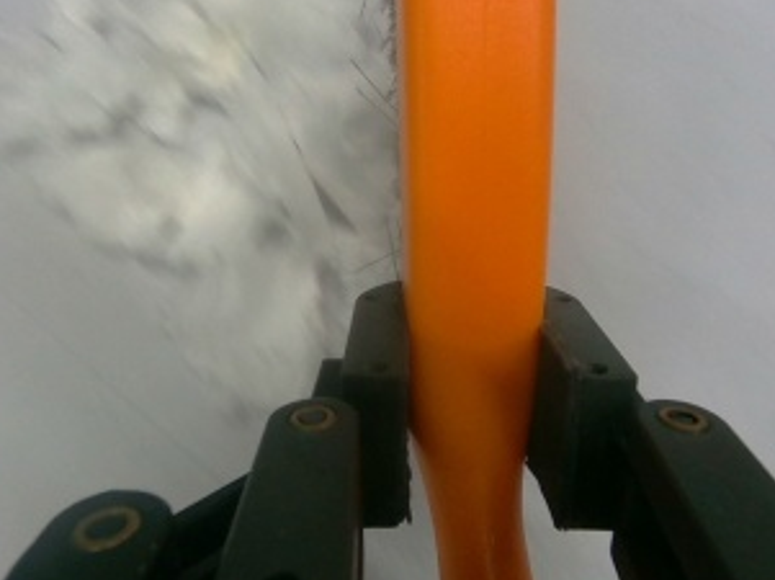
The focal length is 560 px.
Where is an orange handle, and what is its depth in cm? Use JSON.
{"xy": [477, 34], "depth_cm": 7.9}
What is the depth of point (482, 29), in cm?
7.9
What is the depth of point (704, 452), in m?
0.065
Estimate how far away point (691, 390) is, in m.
0.159
